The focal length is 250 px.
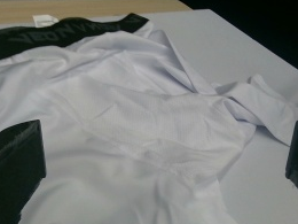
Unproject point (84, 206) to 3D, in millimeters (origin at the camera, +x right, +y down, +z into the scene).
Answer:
(-45, 65, 170)

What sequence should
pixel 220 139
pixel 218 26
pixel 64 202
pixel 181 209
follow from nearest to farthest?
pixel 64 202
pixel 181 209
pixel 220 139
pixel 218 26

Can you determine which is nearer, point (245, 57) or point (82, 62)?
point (82, 62)

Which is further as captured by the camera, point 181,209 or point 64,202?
point 181,209

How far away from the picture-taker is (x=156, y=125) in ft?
0.819

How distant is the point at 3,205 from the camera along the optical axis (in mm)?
62

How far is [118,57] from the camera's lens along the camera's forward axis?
1.017 feet

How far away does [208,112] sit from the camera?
265mm

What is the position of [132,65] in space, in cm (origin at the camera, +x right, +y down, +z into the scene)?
(-2.1, -5.7, 31.1)

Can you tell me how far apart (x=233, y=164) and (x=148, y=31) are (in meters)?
0.231

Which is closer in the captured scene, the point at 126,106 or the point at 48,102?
the point at 48,102

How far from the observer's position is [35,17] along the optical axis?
0.353 meters

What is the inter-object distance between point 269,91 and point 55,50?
12.68 inches

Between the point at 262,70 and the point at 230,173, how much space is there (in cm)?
27.6

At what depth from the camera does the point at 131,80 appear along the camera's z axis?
291 mm

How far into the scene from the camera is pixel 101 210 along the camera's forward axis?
0.172m

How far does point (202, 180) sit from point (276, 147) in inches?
5.28

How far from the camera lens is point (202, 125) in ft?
0.843

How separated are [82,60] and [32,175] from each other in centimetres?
22.2

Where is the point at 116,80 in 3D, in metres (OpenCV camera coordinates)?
(-0.037, -0.035, 0.281)

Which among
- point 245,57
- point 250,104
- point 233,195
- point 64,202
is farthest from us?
point 245,57

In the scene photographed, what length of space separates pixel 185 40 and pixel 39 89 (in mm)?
271

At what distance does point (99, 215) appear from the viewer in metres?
0.169
